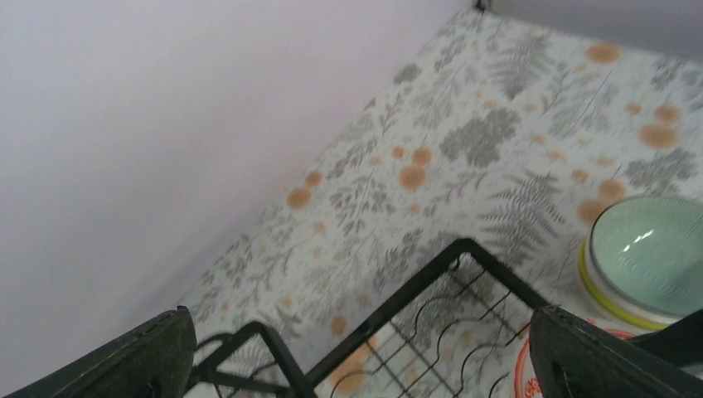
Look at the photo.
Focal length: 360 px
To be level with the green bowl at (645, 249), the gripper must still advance 212 mm.
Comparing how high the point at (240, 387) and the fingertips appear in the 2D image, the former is lower.
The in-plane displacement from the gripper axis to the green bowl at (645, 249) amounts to 269 mm to the right and 112 mm down.
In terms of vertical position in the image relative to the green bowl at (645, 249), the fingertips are further down.
